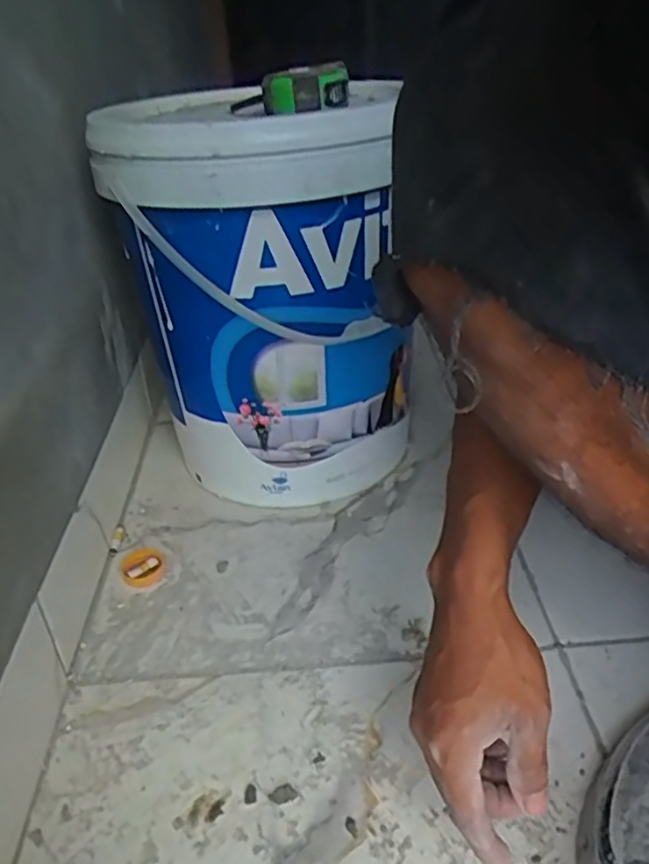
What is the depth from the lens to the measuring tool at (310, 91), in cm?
60.4
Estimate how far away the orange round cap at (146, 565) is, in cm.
63.0
